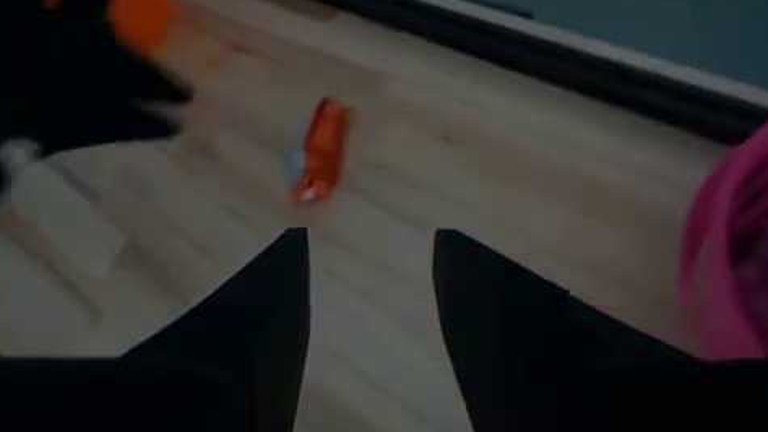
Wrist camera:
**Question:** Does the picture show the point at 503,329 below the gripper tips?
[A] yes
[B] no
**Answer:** [A]

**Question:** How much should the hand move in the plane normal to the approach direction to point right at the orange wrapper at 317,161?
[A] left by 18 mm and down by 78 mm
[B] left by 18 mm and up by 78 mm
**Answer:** [A]

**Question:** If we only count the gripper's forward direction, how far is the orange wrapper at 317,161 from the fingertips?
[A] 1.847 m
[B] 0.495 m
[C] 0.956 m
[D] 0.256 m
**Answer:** [D]

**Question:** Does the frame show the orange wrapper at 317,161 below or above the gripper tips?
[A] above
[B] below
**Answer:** [A]

